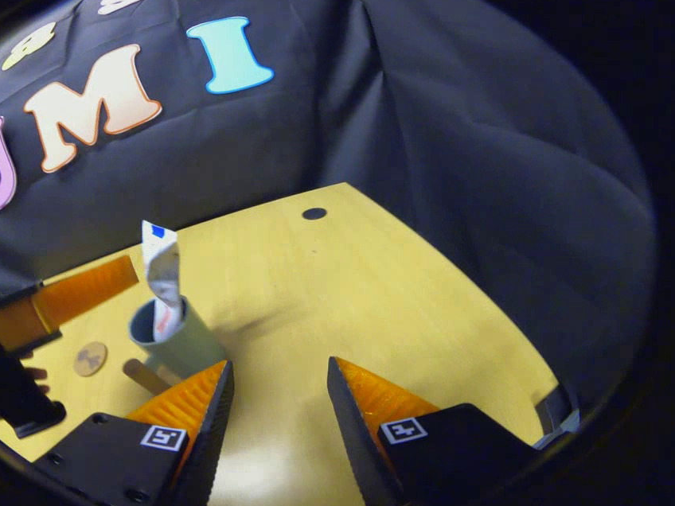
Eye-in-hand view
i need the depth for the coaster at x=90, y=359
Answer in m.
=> 0.217
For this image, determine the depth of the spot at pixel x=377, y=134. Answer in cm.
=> 68.1
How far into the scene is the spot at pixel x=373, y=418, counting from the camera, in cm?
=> 8.4
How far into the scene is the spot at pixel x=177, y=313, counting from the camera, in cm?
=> 18.9
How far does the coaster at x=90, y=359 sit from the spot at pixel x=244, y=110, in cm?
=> 67.7
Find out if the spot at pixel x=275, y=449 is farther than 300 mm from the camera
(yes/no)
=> no
